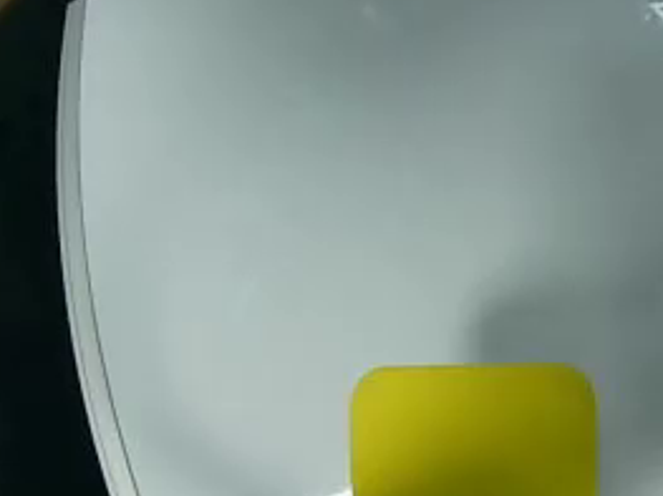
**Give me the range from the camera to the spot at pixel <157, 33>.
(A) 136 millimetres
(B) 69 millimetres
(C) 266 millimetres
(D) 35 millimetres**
(C) 266 millimetres

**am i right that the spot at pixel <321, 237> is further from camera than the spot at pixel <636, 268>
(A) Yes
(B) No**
(A) Yes

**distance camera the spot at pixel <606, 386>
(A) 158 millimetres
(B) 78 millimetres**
(A) 158 millimetres

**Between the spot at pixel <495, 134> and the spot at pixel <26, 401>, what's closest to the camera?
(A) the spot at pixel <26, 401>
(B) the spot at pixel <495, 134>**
(B) the spot at pixel <495, 134>

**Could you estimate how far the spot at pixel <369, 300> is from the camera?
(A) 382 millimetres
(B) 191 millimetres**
(B) 191 millimetres

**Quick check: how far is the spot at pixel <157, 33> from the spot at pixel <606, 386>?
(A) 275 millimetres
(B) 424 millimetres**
(A) 275 millimetres

